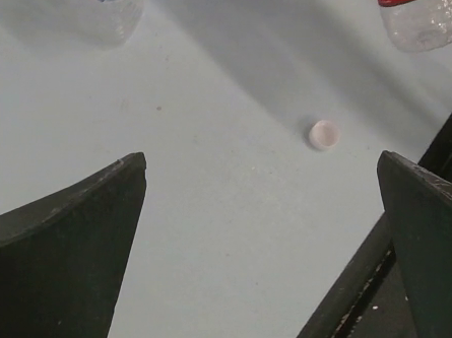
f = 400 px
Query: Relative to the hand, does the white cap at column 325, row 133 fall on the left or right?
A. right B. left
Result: A.
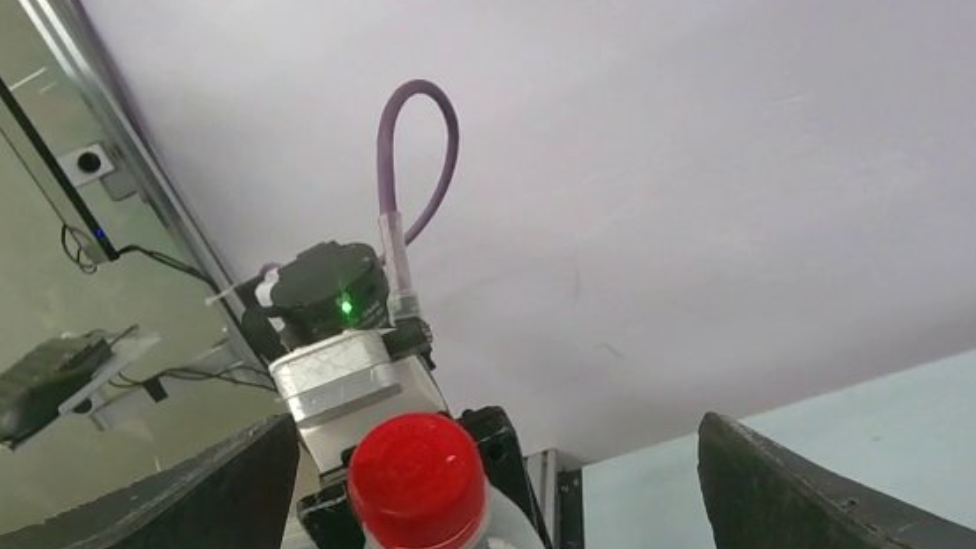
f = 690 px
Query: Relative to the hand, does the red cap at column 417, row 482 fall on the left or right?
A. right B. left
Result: B.
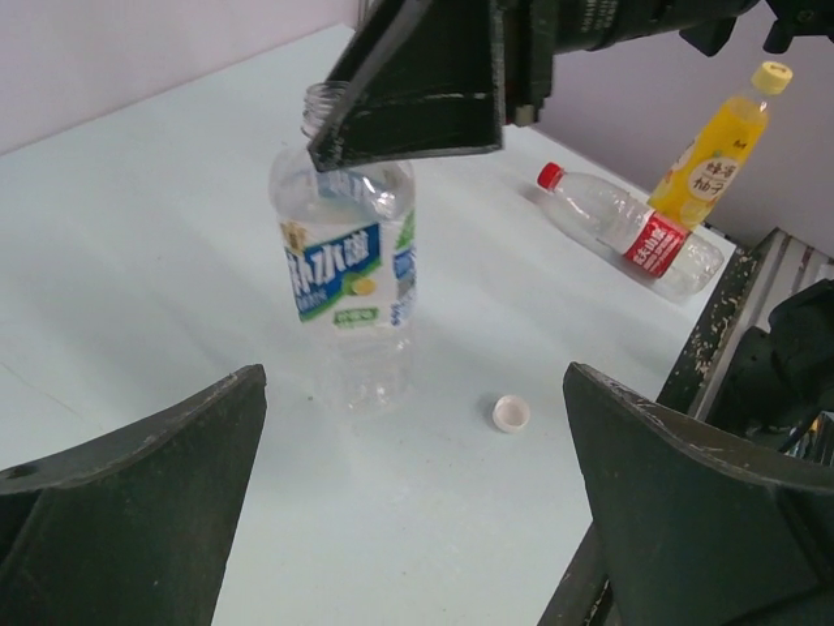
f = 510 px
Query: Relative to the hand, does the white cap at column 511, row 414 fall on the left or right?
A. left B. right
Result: B.
